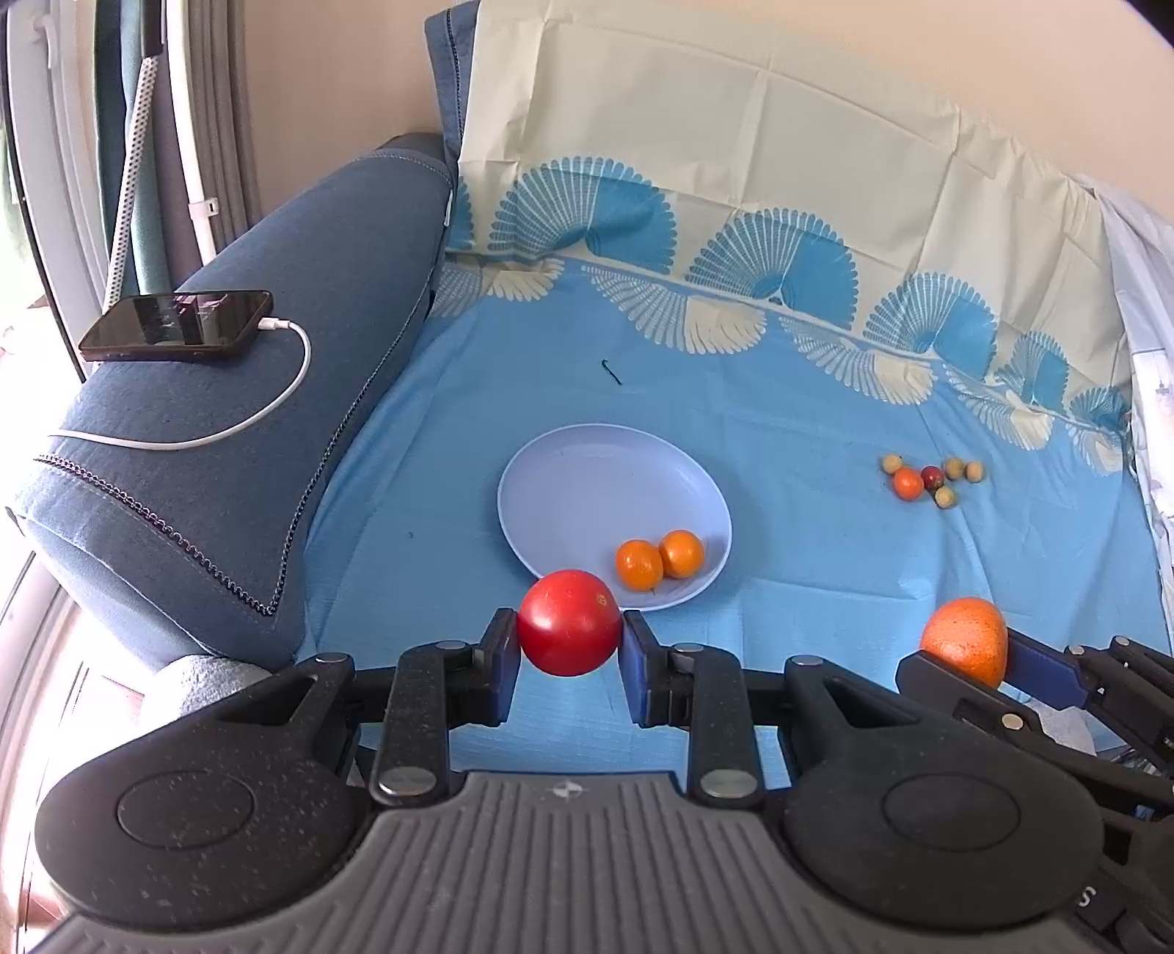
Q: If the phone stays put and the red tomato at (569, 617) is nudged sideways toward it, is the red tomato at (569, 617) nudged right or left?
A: left
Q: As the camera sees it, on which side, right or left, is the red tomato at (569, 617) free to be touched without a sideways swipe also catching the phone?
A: right
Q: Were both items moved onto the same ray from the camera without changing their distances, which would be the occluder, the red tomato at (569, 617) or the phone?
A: the red tomato
